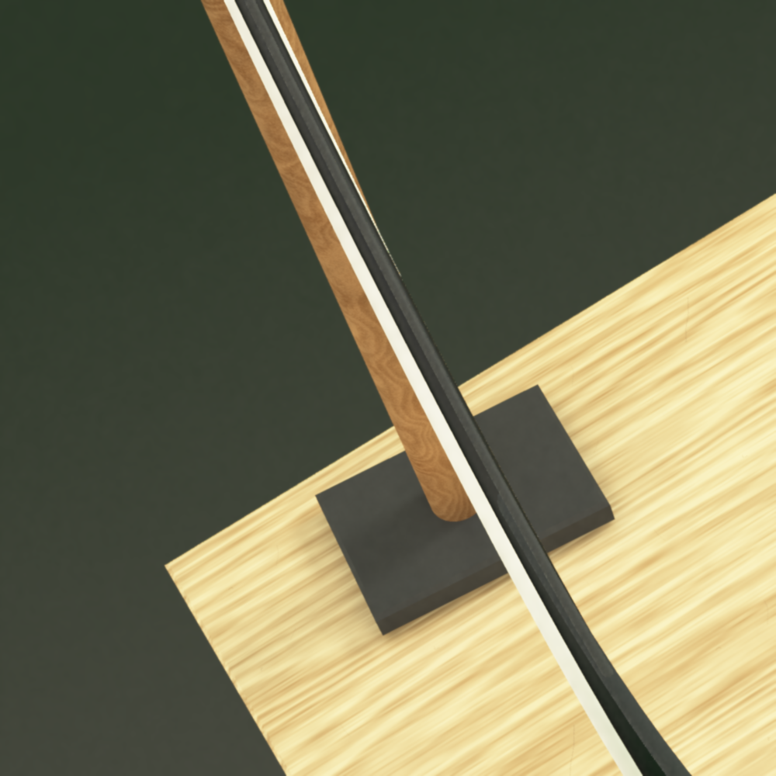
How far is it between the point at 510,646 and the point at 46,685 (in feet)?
3.595

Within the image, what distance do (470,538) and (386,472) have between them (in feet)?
0.179

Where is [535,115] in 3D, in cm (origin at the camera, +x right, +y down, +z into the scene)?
(14.5, -27.0, 220.2)

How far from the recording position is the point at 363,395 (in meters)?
2.047

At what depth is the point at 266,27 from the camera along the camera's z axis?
2.260 ft

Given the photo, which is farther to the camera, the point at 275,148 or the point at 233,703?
the point at 233,703

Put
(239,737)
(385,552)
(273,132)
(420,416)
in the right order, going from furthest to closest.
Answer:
(239,737) > (385,552) > (420,416) > (273,132)

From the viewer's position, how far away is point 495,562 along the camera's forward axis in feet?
3.056

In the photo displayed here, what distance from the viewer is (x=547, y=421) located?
3.167ft

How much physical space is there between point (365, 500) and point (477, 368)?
107.0 cm

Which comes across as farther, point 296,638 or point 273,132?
point 296,638

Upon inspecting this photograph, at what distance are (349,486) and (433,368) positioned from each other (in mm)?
313

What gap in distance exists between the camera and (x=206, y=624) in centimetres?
96.8

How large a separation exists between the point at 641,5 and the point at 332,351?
1.633 ft

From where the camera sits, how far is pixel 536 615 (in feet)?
2.262

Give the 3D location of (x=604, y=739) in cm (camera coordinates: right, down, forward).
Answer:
(6.3, 10.2, 64.5)

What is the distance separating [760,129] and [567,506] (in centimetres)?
124.3

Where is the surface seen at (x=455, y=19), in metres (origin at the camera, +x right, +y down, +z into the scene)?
(0.070, -0.383, 2.314)

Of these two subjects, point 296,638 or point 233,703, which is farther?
point 233,703

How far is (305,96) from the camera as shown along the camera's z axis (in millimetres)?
694

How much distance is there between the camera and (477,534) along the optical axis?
0.940 m

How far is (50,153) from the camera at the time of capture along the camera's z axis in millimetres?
2358

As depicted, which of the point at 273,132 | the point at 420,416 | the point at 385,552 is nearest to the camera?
the point at 273,132
